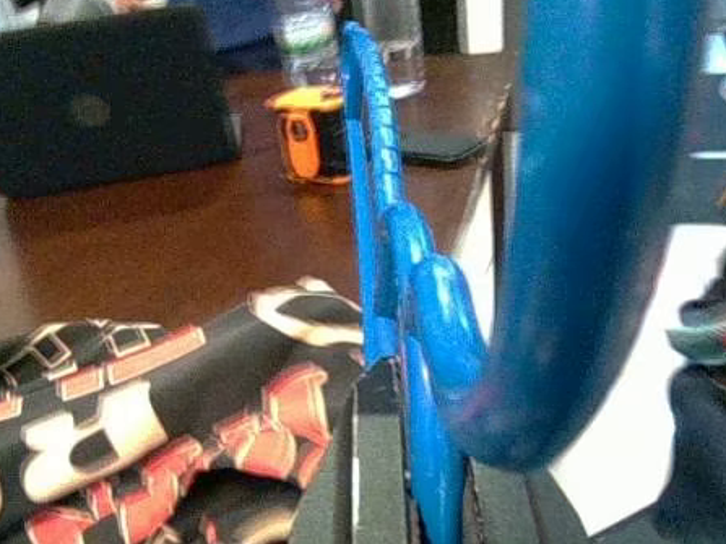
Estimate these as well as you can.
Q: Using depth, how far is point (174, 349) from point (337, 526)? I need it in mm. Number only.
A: 237
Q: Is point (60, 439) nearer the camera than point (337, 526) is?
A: no
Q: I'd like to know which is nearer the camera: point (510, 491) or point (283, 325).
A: point (510, 491)
